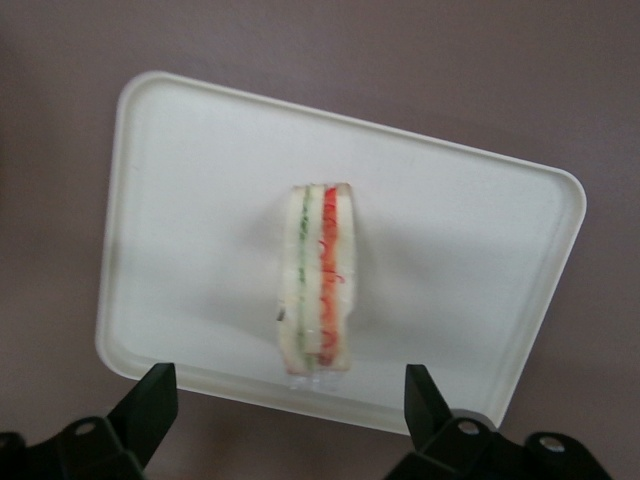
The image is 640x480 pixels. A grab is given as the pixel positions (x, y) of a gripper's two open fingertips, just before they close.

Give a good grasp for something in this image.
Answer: [[264, 292], [367, 306]]

